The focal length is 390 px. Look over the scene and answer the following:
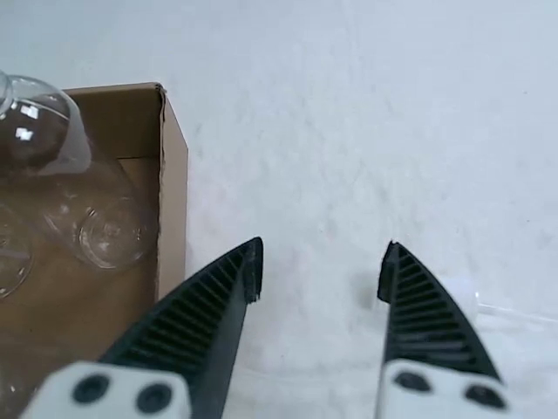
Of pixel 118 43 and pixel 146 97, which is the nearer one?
pixel 146 97

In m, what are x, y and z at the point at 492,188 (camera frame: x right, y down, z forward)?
(0.113, -0.012, 0.221)

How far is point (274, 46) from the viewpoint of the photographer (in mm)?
275

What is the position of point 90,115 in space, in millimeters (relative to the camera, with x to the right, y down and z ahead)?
(-96, -45, 191)

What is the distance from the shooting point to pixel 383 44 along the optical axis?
0.275 m

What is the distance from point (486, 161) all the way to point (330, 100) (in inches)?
3.93

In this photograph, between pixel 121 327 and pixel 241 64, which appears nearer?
pixel 121 327

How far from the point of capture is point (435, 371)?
0.265 feet

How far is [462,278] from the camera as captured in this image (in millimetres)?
197

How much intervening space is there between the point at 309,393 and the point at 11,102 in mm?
156

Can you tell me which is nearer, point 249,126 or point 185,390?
point 185,390

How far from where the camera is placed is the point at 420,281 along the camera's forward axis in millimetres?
117

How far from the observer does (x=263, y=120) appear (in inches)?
9.63

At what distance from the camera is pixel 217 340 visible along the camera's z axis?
0.096 metres

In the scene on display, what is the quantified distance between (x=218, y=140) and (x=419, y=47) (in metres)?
0.154

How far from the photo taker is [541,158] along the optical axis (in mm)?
230

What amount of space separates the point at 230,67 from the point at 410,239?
0.163 m

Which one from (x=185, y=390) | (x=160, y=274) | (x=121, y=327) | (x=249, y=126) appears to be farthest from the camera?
(x=249, y=126)

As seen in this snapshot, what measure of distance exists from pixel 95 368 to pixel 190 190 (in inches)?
6.04

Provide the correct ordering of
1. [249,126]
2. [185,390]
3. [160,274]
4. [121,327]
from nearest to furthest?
[185,390]
[160,274]
[121,327]
[249,126]

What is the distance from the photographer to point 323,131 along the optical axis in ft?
0.789

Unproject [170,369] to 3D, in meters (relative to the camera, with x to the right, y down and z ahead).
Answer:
(-0.025, 0.033, 0.083)
